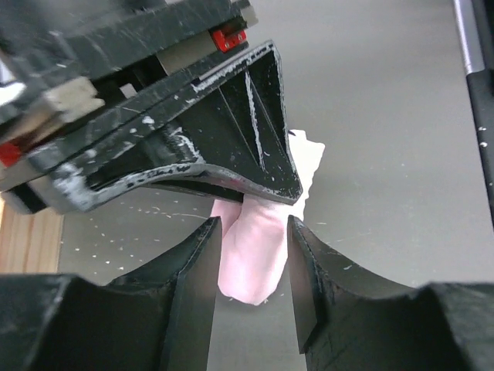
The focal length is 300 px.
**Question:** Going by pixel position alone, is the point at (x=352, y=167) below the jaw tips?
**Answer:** No

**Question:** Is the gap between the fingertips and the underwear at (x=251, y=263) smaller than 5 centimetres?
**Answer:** Yes

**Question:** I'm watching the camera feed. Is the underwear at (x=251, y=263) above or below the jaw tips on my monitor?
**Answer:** Below

